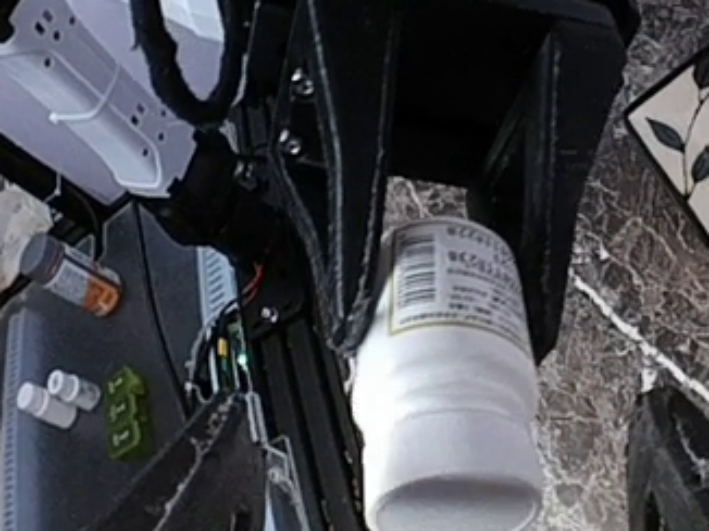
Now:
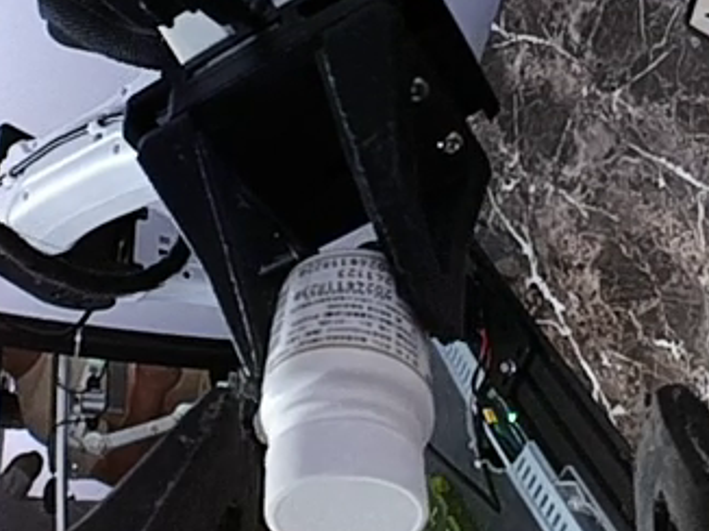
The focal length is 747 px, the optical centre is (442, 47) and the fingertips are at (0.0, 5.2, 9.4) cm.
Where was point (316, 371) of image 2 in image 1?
[483, 356]
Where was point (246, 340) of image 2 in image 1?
[361, 262]
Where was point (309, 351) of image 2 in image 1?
[476, 329]
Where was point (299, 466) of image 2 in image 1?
[469, 458]
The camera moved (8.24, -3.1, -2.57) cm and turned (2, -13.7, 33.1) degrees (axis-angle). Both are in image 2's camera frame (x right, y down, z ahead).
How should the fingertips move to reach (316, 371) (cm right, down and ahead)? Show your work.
In image 1: (483, 356)
Lens distortion: noticeable, but triangulation still works here
Without the rotation = (483, 356) rotated by (-2, 13.7, -33.1) degrees = (849, 277)
Shift in x = 849 - 316 = 533 px
Pixels from centre = 849 - 442 = 407 px
Depth = (focal length * move right - pixels from centre * move ahead) / shift = (747 * 8.24 - 407 * (-2.57)) / 533 = (6155.28 - (-1045.99)) / 533 = 7201.27 / 533 = 13.5 cm
Right of the camera ~ -2.5 cm
Down from the camera ~ 6.3 cm
From the fingertips = (right, down, depth) - fingertips = (-2.5, 6.3, 13.5) - (0.0, 5.2, 9.4) = (-2.5, 1.1, 4.1) cm
Would closing now pinch that exact spot? no
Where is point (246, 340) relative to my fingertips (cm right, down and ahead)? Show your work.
In image 1: (361, 262)
Lens distortion: noticeable, but triangulation still works here
Without the rotation = (361, 262) rotated by (-2, 13.7, -33.1) degrees = (674, 253)
Shift in x = 674 - 246 = 428 px
Pixels from centre = 674 - 442 = 232 px
Depth = (focal length * move right - pixels from centre * move ahead) / shift = (747 * 8.24 - 232 * (-2.57)) / 428 = (6155.28 - (-596.24)) / 428 = 6751.52 / 428 = 15.8 cm
Right of the camera ~ -4.5 cm
Down from the camera ~ 6.7 cm
From the fingertips = (right, down, depth) - fingertips = (-4.5, 6.7, 15.8) - (0.0, 5.2, 9.4) = (-4.5, 1.5, 6.4) cm
Would closing now pinch that exact spot? no
